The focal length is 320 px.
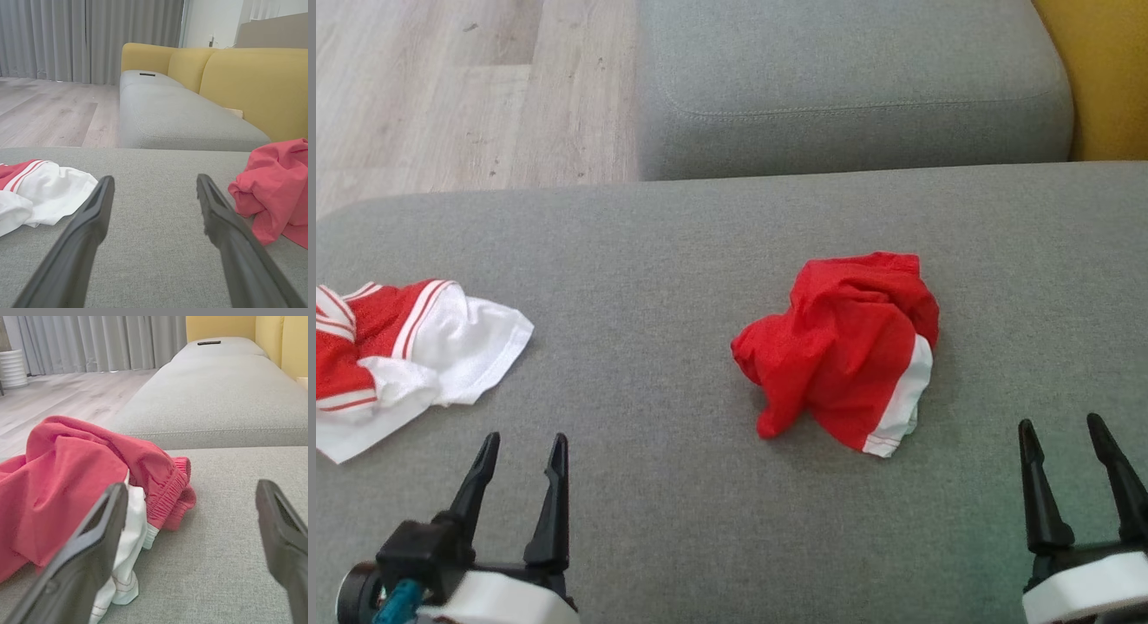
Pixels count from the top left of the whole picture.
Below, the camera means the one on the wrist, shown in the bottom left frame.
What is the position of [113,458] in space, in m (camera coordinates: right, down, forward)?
(-0.029, -0.008, 0.239)

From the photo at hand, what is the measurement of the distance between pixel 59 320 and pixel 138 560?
13.632 ft

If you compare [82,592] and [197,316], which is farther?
[197,316]

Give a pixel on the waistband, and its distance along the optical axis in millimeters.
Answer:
[170, 485], 271 millimeters

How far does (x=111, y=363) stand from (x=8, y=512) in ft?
13.01

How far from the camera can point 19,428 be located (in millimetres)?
2047

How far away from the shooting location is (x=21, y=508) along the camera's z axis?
0.24 metres

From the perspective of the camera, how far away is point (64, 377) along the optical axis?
151.49 inches

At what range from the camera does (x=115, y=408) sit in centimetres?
226.4

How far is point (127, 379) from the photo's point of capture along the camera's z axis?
324.2 centimetres

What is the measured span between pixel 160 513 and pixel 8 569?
123 millimetres

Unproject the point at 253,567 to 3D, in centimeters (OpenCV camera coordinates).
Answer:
(7.7, 7.6, 24.1)

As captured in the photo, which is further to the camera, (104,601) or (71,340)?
(71,340)

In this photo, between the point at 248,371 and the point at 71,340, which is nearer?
the point at 248,371

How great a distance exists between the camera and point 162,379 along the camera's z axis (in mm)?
1086

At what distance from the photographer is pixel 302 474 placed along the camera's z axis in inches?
14.32

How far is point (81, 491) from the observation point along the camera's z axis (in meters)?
0.23

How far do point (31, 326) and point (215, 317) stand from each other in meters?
2.36
